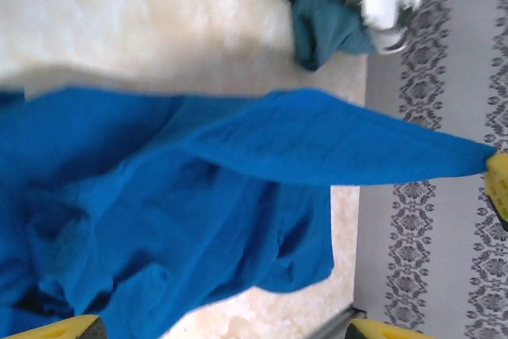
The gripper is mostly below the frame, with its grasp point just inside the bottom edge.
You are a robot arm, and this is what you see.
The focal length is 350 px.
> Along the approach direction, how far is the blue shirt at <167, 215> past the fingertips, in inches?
~6.6 in
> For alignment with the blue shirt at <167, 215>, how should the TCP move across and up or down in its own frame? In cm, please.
4.4 cm to the left, 5.0 cm down
